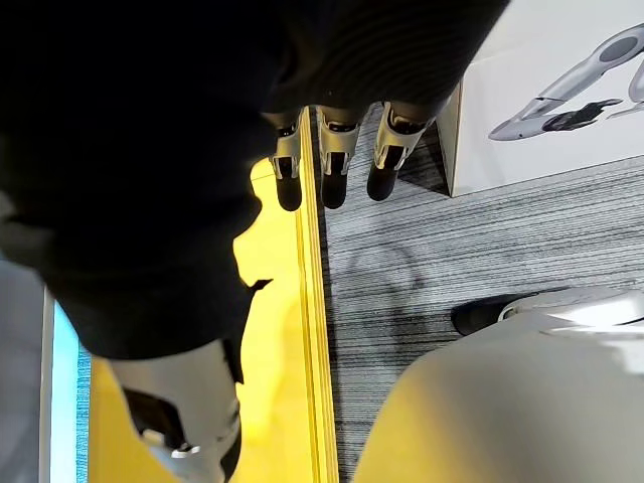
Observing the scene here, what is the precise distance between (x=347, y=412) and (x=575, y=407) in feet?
1.667

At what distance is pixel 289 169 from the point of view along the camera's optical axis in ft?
0.469

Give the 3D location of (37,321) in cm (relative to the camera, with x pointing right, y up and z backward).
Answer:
(-71.2, -17.0, -77.6)

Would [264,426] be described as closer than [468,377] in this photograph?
No

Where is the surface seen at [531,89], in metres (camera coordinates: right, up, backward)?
(0.211, 0.161, -0.290)

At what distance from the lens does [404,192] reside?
584 millimetres

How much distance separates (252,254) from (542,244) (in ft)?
1.503

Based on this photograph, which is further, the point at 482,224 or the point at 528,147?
the point at 482,224

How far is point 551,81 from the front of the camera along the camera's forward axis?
0.280 m

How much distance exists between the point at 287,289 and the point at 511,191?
1.350 feet

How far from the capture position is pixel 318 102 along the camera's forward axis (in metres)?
0.071

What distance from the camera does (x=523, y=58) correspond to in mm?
254

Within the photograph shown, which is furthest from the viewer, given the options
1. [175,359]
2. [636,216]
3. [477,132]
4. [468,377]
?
[636,216]

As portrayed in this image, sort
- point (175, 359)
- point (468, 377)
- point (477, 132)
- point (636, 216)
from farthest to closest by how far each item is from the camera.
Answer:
point (636, 216) > point (477, 132) > point (468, 377) > point (175, 359)

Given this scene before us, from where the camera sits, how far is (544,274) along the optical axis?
0.473 metres

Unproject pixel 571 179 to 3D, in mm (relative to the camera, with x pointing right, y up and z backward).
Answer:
(410, 121, -478)

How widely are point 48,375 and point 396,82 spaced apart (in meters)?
1.068

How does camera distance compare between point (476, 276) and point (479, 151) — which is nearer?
point (479, 151)

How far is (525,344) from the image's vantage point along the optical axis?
0.137m

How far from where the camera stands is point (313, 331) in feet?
1.391

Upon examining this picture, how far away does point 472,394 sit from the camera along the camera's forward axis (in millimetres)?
104

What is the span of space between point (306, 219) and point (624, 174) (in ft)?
1.598

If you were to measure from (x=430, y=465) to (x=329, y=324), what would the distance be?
53.4 cm
